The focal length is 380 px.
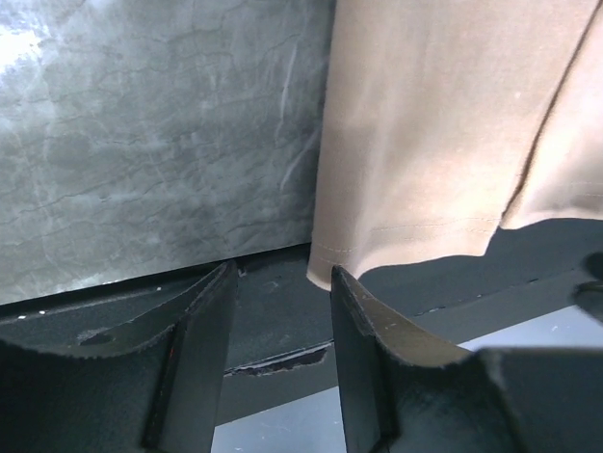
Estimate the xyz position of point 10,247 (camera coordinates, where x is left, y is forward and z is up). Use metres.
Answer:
(0.093, 0.118, -0.007)

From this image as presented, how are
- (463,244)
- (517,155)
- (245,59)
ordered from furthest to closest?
(463,244), (517,155), (245,59)

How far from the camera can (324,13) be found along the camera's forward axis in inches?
4.25

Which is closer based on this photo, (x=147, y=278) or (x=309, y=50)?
(x=309, y=50)

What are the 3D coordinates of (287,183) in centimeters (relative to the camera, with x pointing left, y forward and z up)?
(0.5, 14.0, 1.6)

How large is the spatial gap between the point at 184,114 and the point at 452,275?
16.7 cm

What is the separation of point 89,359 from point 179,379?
0.038 metres

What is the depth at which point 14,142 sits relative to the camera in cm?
10.0

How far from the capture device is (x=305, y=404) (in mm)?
244

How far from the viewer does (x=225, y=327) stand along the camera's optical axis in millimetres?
127

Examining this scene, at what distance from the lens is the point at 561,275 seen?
26.0 cm

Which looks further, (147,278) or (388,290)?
(388,290)

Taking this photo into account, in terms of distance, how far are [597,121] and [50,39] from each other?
0.690 ft

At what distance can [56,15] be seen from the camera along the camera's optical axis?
0.088m

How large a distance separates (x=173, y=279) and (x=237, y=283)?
0.025 m

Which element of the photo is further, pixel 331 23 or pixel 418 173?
pixel 418 173

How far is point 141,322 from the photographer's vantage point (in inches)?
3.40

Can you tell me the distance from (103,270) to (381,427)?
0.372 ft

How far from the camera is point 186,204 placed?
130mm

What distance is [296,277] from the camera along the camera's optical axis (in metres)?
0.170

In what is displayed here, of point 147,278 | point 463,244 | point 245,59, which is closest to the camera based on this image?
point 245,59

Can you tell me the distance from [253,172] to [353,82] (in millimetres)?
44

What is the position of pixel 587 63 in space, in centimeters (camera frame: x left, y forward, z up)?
(-11.2, 14.8, 6.4)
